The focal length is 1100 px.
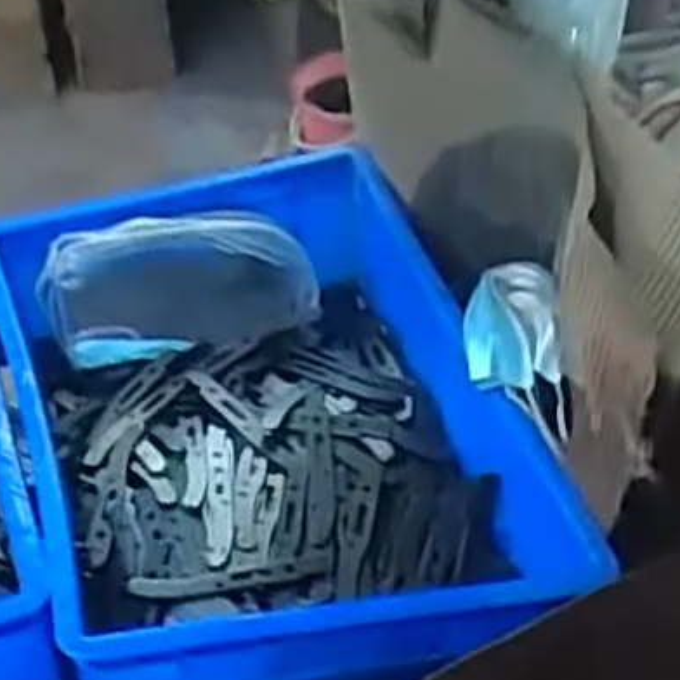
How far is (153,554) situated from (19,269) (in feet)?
0.863

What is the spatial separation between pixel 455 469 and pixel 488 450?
0.089 feet

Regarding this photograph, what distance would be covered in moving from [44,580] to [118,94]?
1608 mm

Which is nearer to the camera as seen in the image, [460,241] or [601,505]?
[601,505]

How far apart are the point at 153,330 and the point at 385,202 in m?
0.191

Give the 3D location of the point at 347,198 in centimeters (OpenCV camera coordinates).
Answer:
(0.5, -10.0, 79.8)

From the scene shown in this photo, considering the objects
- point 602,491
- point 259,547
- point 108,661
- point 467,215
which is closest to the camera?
point 108,661

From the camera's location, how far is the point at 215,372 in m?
0.815

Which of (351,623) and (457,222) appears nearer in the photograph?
(351,623)

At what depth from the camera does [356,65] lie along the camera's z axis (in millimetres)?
726

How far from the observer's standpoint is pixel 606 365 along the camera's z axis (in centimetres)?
55.0

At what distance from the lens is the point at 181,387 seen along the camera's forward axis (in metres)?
0.784

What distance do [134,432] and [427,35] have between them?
12.65 inches

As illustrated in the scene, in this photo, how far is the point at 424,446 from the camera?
73.8 cm

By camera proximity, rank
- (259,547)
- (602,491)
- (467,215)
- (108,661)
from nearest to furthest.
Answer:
(108,661) → (602,491) → (259,547) → (467,215)

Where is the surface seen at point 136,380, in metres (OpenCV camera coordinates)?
(-0.146, 0.029, 0.784)

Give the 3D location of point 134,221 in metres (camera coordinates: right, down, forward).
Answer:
(-0.149, -0.086, 0.798)

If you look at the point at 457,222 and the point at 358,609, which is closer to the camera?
the point at 358,609

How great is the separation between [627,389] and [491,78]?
0.270m

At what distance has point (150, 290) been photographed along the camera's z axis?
0.806 metres

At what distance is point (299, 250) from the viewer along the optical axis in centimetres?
82.6

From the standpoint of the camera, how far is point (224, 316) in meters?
0.814

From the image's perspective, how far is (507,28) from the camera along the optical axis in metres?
0.669
